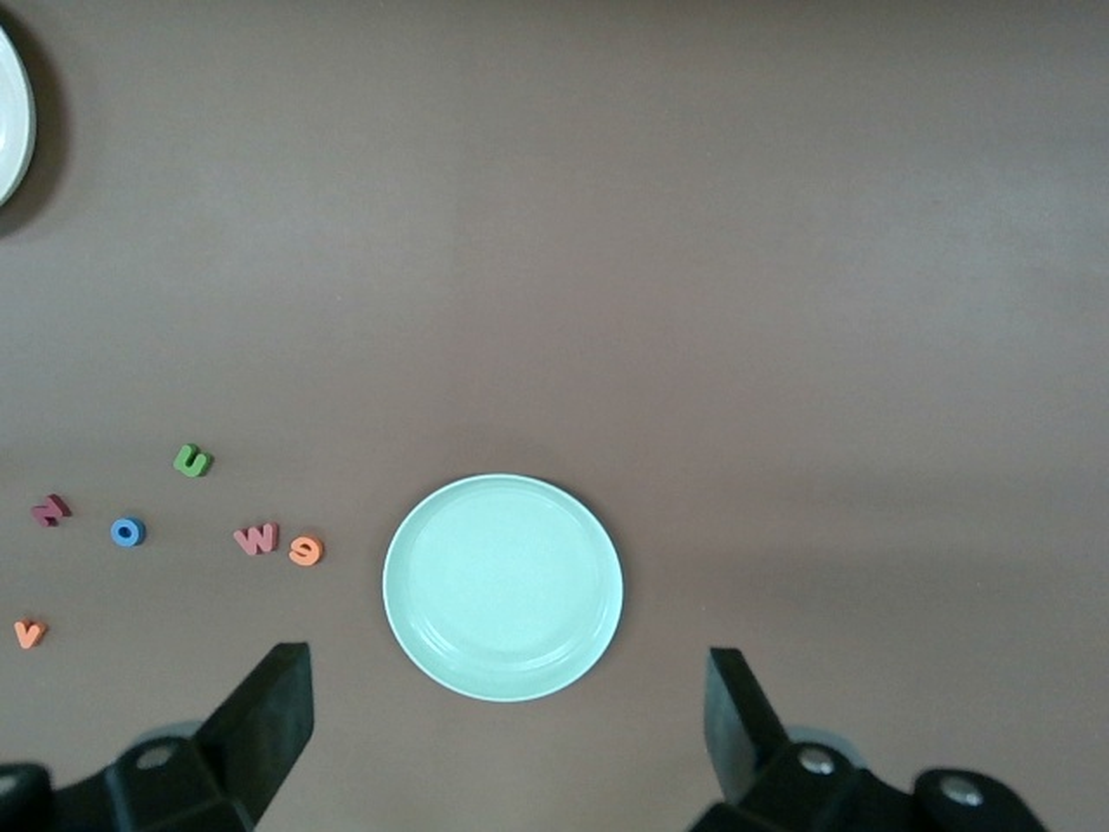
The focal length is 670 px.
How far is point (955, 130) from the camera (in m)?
0.507
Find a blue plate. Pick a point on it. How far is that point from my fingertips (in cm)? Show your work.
Where the fingertips would meet: pixel (514, 663), depth ≈ 16.4 cm
Blue plate: pixel (503, 581), depth ≈ 57.0 cm
Ahead = object depth − fingertip depth = 57.0 − 16.4 = 40.6 cm
Right of the fingertips ≈ -3.6 cm
Down from the fingertips ≈ 7.8 cm
Straight-line distance = √(ahead² + right² + down²) = √(40.6² + (-3.6)² + 7.8²) = 41.5 cm
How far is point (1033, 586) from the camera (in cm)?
55.4
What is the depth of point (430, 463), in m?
0.563
